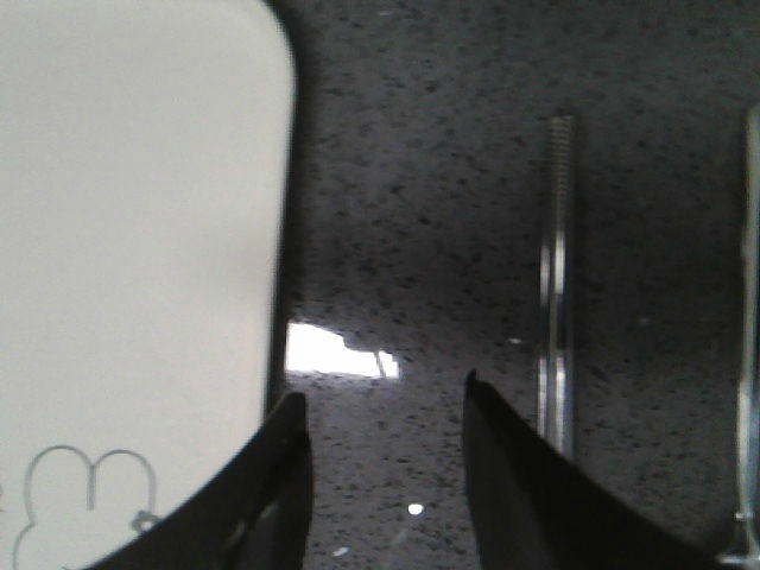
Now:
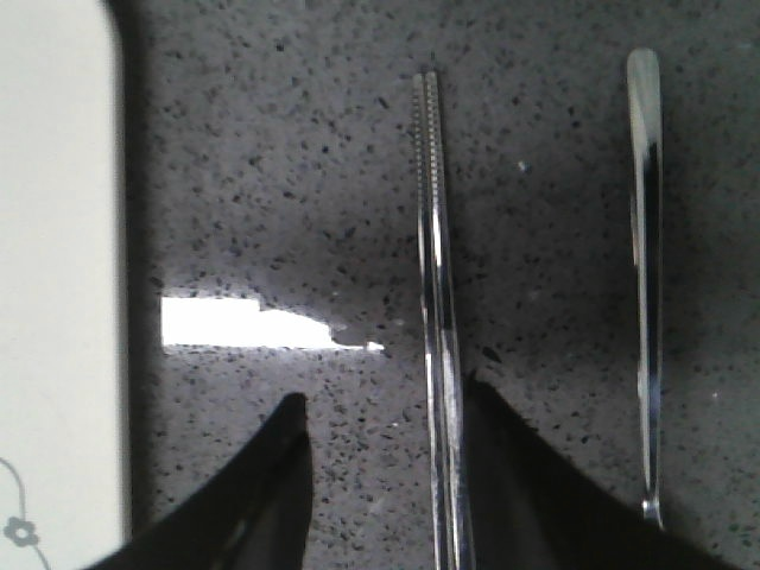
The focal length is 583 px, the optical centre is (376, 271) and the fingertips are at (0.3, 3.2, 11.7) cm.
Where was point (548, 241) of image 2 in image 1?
[660, 272]
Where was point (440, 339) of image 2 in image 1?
[554, 358]
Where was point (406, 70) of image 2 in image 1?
[544, 113]
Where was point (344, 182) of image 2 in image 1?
[476, 211]
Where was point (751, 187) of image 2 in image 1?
out of view
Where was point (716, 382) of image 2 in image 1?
out of view
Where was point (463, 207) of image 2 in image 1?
[584, 237]
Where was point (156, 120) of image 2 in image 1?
[312, 150]
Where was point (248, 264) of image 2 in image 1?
[381, 282]
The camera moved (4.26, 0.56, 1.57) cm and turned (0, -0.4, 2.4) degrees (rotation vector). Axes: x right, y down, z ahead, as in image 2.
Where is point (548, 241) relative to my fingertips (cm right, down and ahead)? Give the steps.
Match in image 1: (660, 272)
Lens distortion: small
With the camera's turn undone = (660, 272) rotated by (0, 0.4, -2.4) degrees = (665, 260)
Disparity in x = 665 - 548 = 117 px
Pixels from centre = 665 - 376 = 289 px
Depth = (focal length * move right - pixels from centre * move ahead) / disparity = (583 * 4.26 - 289 * 1.57) / 117 = (2483.58 - 453.73) / 117 = 2029.85 / 117 = 17.3 cm
Right of the camera = (x - centre x) * depth / focal length = (548 - 376) * 17.3 / 583 = 5.1 cm
Down from the camera = (y - centre y) * depth / focal length = (241 - 271) * 17.3 / 583 = -0.9 cm
From the fingertips = (right, down, depth) - fingertips = (5.1, -0.9, 17.3) - (0.3, 3.2, 11.7) = (4.8, -4.1, 5.6) cm
Would the fingertips close on that exact spot? no
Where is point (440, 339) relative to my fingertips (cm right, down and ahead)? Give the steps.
Match in image 1: (554, 358)
Lens distortion: small
With the camera's turn undone = (554, 358) rotated by (0, 0.4, -2.4) degrees = (562, 351)
Disparity in x = 562 - 440 = 122 px
Pixels from centre = 562 - 376 = 186 px
Depth = (focal length * move right - pixels from centre * move ahead) / disparity = (583 * 4.26 - 186 * 1.57) / 122 = (2483.58 - 292.02) / 122 = 2191.56 / 122 = 18.0 cm
Right of the camera = (x - centre x) * depth / focal length = (440 - 376) * 18.0 / 583 = 2.0 cm
Down from the camera = (y - centre y) * depth / focal length = (339 - 271) * 18.0 / 583 = 2.1 cm
From the fingertips = (right, down, depth) - fingertips = (2.0, 2.1, 18.0) - (0.3, 3.2, 11.7) = (1.7, -1.1, 6.3) cm
Would the fingertips close on that exact spot? no
